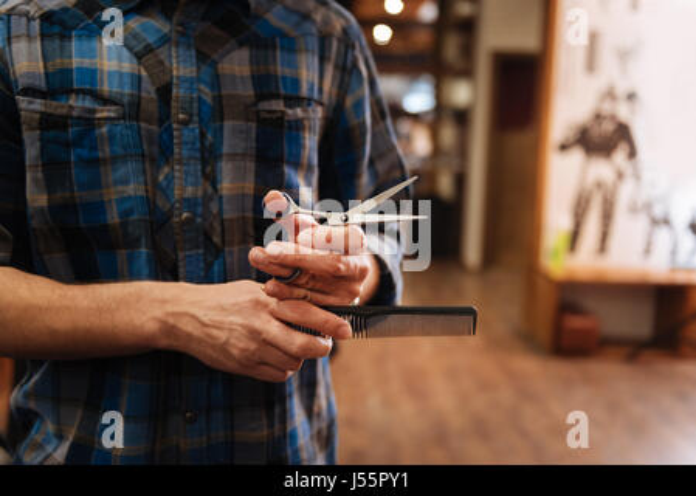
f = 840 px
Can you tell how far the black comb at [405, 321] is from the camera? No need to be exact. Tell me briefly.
The distance between the lens and the black comb at [405, 321] is 815 millimeters.
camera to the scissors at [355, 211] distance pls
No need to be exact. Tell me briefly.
The scissors at [355, 211] sits 820 millimeters from the camera.
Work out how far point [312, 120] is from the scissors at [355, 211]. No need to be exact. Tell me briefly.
The real-world distance between point [312, 120] and the scissors at [355, 211] is approximately 323 millimeters.
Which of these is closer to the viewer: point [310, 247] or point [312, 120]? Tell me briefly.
Depth-wise, of point [310, 247] and point [312, 120], the nearer is point [310, 247].
